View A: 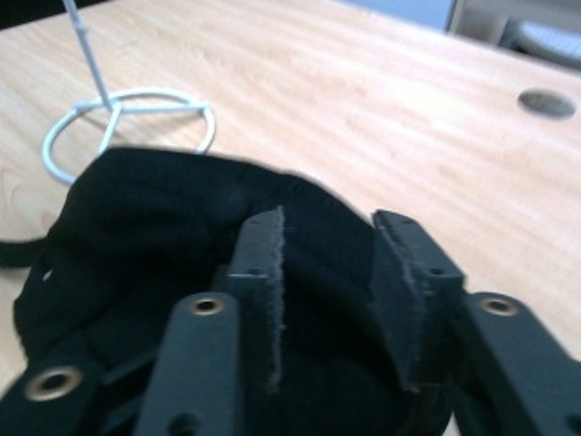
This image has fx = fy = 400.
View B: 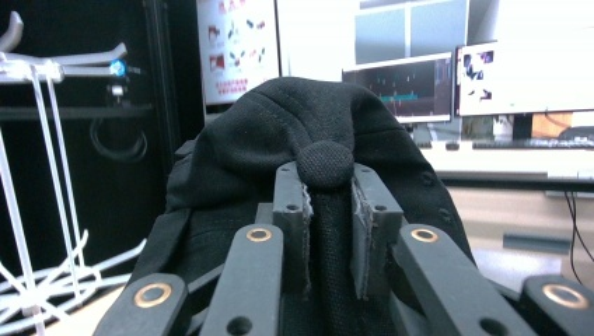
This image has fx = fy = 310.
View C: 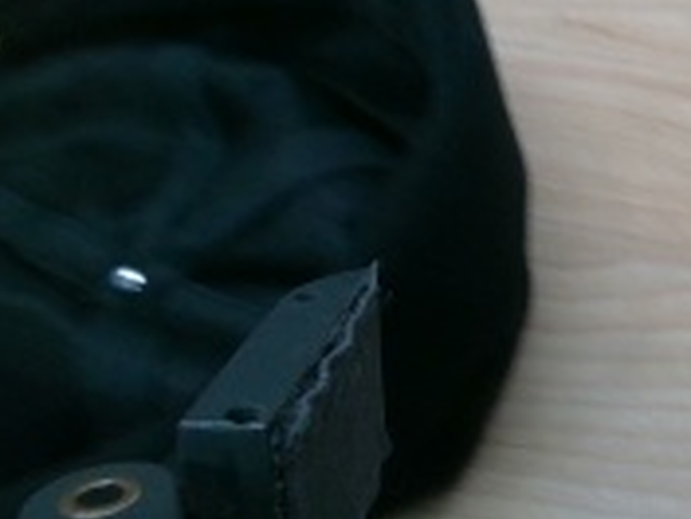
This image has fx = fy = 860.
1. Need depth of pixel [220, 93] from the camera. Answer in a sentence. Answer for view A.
The z-distance from the camera to pixel [220, 93] is 377 mm.
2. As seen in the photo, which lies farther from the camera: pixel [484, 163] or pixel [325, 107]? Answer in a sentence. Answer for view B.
In terms of distance to the camera, between pixel [484, 163] and pixel [325, 107] the larger belongs to pixel [484, 163].
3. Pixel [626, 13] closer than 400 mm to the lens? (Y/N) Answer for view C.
Y.
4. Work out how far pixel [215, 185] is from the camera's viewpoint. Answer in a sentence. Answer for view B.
The z-distance from the camera to pixel [215, 185] is 162 mm.
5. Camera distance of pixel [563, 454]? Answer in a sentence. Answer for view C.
Measured from the camera, pixel [563, 454] is 163 mm away.
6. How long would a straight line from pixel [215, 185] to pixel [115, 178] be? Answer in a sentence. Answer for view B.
The estimated distance from pixel [115, 178] to pixel [215, 185] is 1482 mm.
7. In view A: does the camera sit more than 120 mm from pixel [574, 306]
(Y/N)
Y.
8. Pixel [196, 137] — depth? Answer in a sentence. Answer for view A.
The z-distance from the camera to pixel [196, 137] is 329 mm.
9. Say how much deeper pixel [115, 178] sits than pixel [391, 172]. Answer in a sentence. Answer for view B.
Relative to the camera, pixel [115, 178] is deeper than pixel [391, 172] by 1246 mm.
